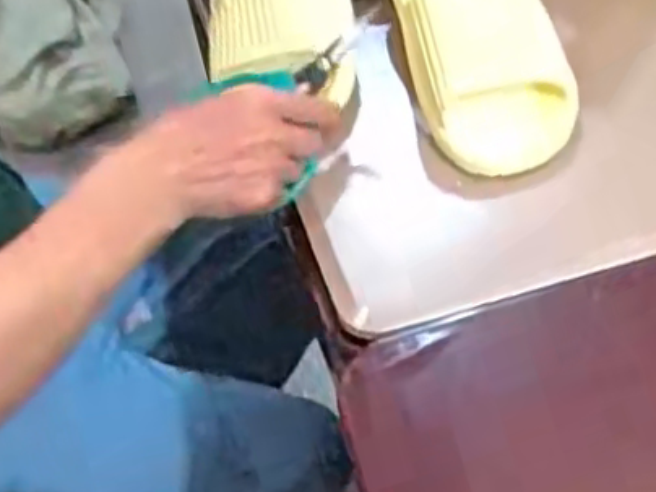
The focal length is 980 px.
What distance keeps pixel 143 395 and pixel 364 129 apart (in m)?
0.333

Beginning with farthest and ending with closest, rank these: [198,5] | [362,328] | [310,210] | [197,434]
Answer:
1. [197,434]
2. [198,5]
3. [310,210]
4. [362,328]

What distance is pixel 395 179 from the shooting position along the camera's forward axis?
837 millimetres

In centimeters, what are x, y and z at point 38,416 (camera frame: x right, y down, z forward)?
(-26.3, 15.9, 95.0)

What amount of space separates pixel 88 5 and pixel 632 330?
1.757 m

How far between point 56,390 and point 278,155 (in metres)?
0.440

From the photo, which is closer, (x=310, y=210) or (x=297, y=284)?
(x=310, y=210)

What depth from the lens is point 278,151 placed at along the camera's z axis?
619 mm

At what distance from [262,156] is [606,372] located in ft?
0.815

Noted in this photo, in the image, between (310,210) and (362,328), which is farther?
(310,210)

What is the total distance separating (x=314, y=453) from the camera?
936 millimetres

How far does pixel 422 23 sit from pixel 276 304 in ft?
1.388

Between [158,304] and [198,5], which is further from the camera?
[158,304]

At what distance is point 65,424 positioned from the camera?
0.945m

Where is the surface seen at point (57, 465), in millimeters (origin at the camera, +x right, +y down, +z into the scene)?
(-245, 203, 940)

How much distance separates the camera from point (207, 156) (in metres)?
0.599

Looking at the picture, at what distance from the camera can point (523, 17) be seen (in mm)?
640

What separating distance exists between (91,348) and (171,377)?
3.09 inches

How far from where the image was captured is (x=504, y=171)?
25.24 inches

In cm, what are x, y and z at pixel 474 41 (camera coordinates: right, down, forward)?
(9.7, -13.3, 64.1)

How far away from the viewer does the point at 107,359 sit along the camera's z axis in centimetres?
94.4

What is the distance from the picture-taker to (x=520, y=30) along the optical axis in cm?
63.8

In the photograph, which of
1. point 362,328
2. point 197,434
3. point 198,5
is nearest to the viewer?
point 362,328
